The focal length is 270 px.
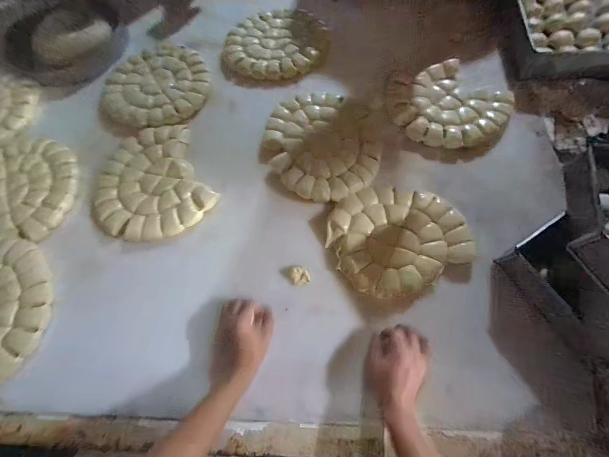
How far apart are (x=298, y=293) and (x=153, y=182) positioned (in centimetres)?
39.4

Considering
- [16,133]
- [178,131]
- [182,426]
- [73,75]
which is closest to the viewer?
[182,426]

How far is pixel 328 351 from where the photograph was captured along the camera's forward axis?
475mm

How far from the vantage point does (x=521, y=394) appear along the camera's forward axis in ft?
1.42

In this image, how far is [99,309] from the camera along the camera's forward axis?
54.3 centimetres

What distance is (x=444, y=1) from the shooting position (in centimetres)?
78.9

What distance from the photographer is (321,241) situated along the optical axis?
0.53 metres

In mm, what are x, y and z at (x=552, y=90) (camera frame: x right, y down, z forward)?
(555, -310, 614)

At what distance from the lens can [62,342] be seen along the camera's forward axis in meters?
0.51

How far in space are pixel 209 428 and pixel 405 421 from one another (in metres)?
0.27

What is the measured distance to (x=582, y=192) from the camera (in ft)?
1.43

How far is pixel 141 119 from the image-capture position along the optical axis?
66.6 cm

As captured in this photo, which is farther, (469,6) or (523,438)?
(469,6)

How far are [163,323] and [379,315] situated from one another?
0.47 m

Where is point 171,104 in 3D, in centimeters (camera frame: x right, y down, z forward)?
(-32.9, -30.9, 68.1)

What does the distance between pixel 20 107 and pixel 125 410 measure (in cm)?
82.2

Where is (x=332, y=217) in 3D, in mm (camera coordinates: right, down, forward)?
(54, -21, 538)

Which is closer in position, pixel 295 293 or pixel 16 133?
pixel 295 293

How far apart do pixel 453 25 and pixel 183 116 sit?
0.80 metres

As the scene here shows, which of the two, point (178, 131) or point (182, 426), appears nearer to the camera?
point (182, 426)

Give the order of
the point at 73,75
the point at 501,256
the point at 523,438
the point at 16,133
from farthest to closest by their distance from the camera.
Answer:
the point at 73,75 → the point at 16,133 → the point at 501,256 → the point at 523,438

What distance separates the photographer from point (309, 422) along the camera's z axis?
434 millimetres

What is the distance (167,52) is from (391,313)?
0.85m
